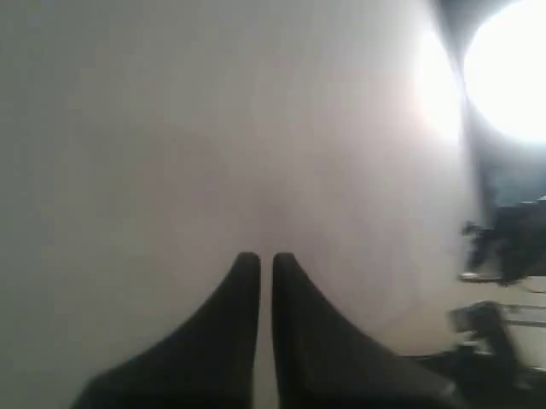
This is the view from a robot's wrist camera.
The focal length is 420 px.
what depth is the spot at pixel (543, 43) at
A. 2.661 metres
B. 4.398 metres
C. 0.974 metres
D. 1.610 metres
=> C
